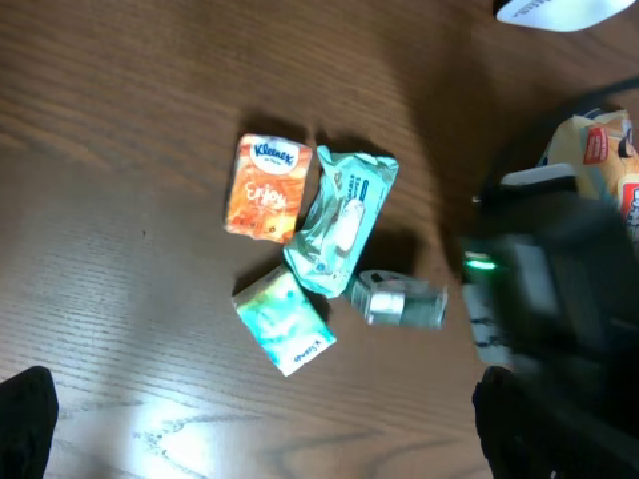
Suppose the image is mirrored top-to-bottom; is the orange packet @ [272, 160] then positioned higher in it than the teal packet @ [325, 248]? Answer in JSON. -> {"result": "no"}
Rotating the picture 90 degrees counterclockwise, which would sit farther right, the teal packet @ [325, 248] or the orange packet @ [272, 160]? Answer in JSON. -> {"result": "the teal packet"}
